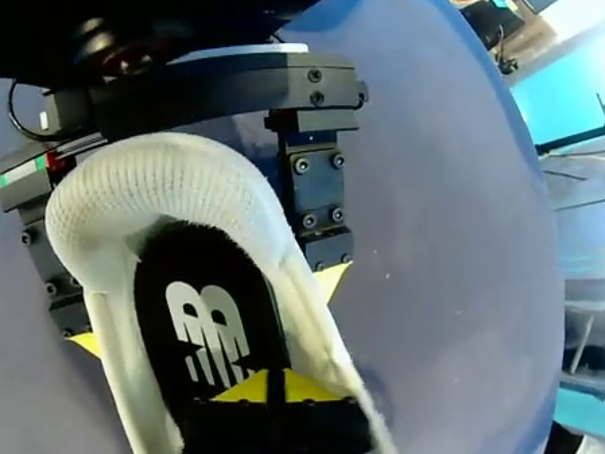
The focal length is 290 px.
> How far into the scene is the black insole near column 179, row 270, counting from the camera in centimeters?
11.1
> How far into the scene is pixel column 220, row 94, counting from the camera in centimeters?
6.6
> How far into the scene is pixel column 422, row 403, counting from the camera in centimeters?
17.3
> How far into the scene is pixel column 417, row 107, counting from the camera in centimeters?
21.5
